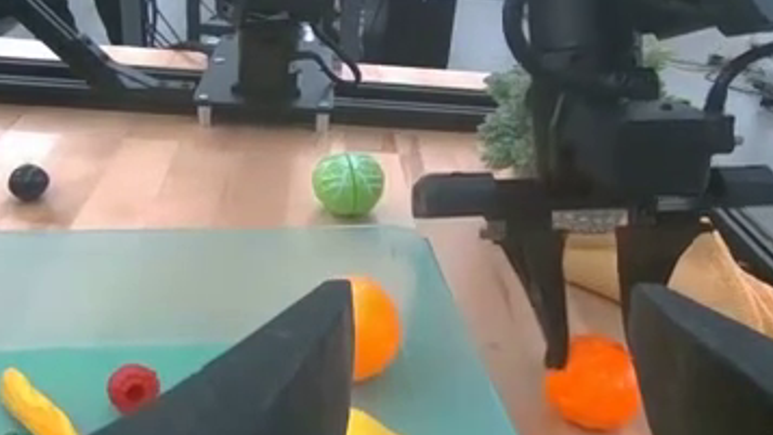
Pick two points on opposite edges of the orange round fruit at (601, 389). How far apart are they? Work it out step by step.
True size ≈ 4.3 cm
Endpoints: (569, 357), (630, 418)
Size in the image = √((630 - 569)² + (418 - 357)²) = 86 px
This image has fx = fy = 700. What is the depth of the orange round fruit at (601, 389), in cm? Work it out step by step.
Depth = focal length · true size / size in the image = 700 · 4.3 / 86 = 35.0 cm
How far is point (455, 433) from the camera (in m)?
0.317
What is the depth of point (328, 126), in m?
0.653
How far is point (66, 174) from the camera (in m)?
0.530
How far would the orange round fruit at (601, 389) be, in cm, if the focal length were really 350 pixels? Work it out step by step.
Depth = focal length · true size / size in the image = 350 · 4.3 / 86 = 17.5 cm
